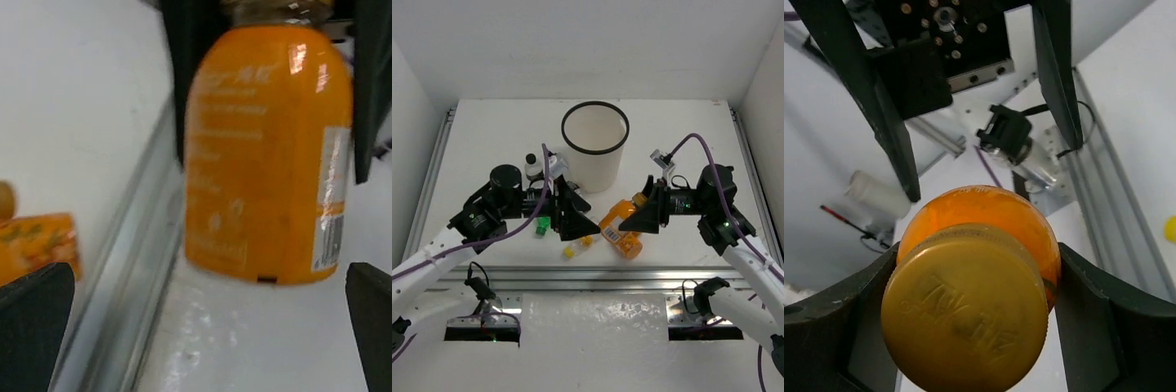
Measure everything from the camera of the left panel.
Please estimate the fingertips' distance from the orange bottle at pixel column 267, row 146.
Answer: 47 mm
